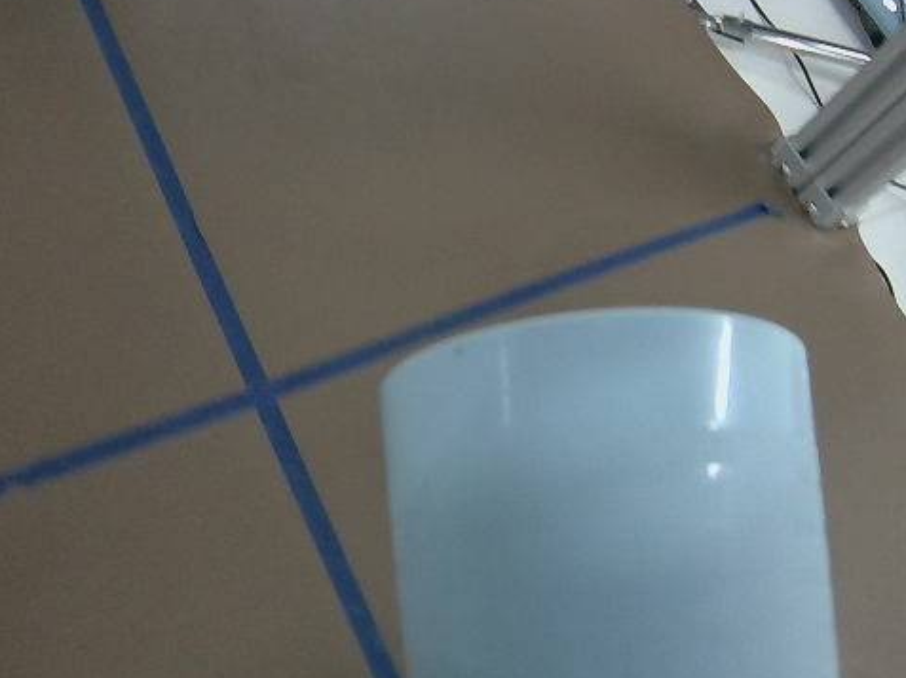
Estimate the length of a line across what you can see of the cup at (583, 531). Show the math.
Real size ≈ 8.6 cm
Edge pixels: (392, 547), (823, 511)
Size in the image = √((823 − 392)² + (547 − 511)²) = 433 px
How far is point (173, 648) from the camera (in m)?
0.35
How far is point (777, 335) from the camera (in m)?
0.18
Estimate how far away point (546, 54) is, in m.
0.59
